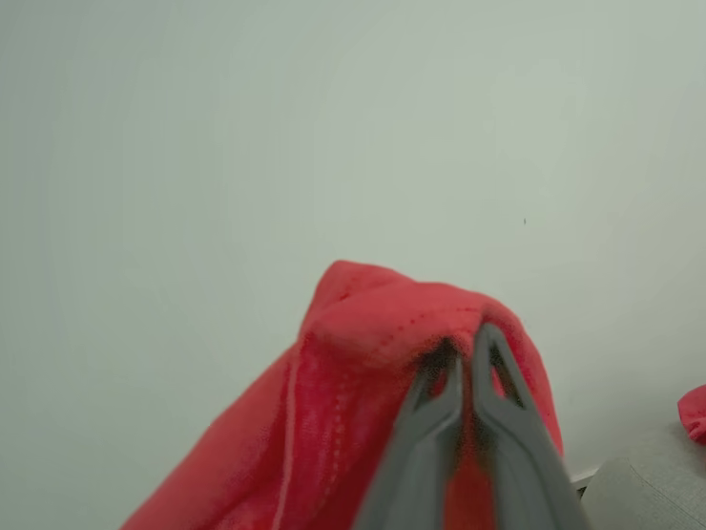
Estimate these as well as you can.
Operator: Let me know whether pixel (342, 84) is farther from the camera than 90 centimeters.
Robot: nope
Operator: How far is pixel (75, 429) from me, looking through this camera? Use cm. Digits only.
Robot: 56.6
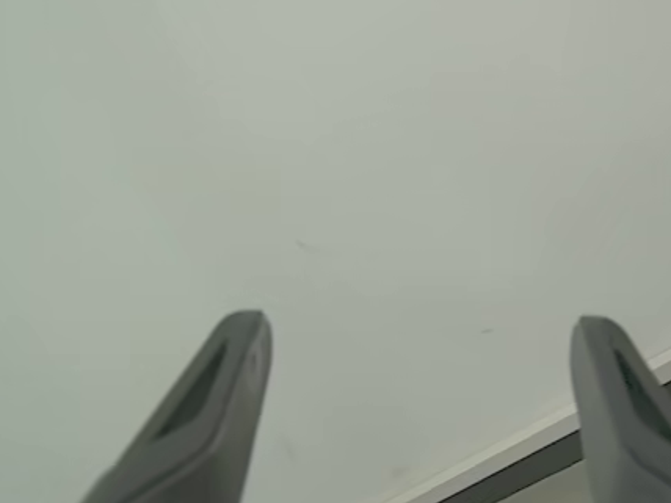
Operator: Let me know whether pixel (618, 461) is farther from the camera than 5 centimeters.
Robot: yep
Operator: How far is pixel (422, 354) from me, looking through this camera? Use cm. Digits only.
Robot: 76.2
